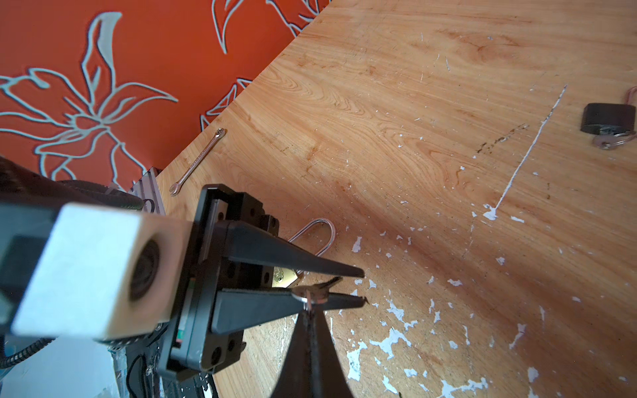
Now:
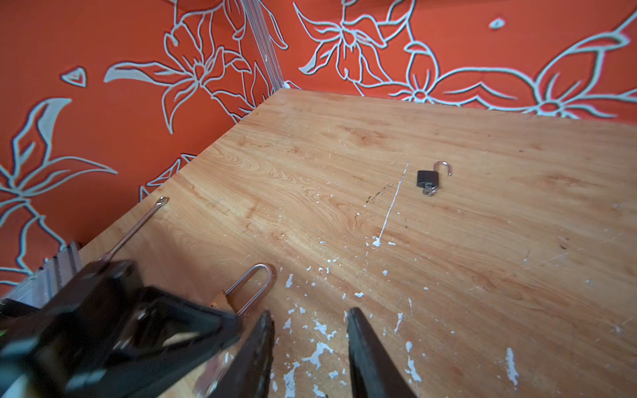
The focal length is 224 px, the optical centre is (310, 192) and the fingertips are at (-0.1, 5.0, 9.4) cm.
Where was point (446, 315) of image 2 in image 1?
[612, 349]
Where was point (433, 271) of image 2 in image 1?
[596, 276]
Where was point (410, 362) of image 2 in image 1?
[532, 397]
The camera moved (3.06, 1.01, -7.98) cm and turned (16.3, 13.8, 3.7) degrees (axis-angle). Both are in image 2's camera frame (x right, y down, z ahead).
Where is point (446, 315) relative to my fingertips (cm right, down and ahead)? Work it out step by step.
Same point in image 1: (612, 349)
Lens distortion: small
Corrected for the turn = (612, 349) rotated by (-16.3, -13.8, -3.7) degrees = (550, 384)
Parallax in x = 550 − 446 = 104 px
Pixels from centre = 550 − 310 = 240 px
Depth = (focal length × move right − pixels from centre × move ahead) ÷ parallax = (224 × 3.06 − 240 × (-7.98)) ÷ 104 = (685.44 − (-1915.2)) ÷ 104 = 2600.64 ÷ 104 = 25.0 cm
Right of the camera ≈ 15.2 cm
Down from the camera ≈ 13.0 cm
From the fingertips = (right, down, depth) − fingertips = (15.2, 13.0, 25.0) − (-0.1, 5.0, 9.4) = (15.3, 8.0, 15.6) cm
Between the fingers? no
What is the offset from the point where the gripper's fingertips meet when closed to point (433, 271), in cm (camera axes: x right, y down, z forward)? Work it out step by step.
Same point in image 1: (596, 276)
Lens distortion: small
Corrected for the turn = (596, 276) rotated by (-16.3, -13.8, -3.7) degrees = (516, 311)
Parallax in x = 516 − 433 = 83 px
Pixels from centre = 516 − 310 = 206 px
Depth = (focal length × move right − pixels from centre × move ahead) ÷ parallax = (224 × 3.06 − 206 × (-7.98)) ÷ 83 = (685.44 − (-1643.88)) ÷ 83 = 2329.32 ÷ 83 = 28.1 cm
Right of the camera ≈ 15.6 cm
Down from the camera ≈ 9.4 cm
From the fingertips = (right, down, depth) − fingertips = (15.6, 9.4, 28.1) − (-0.1, 5.0, 9.4) = (15.7, 4.4, 18.7) cm
Between the fingers? no
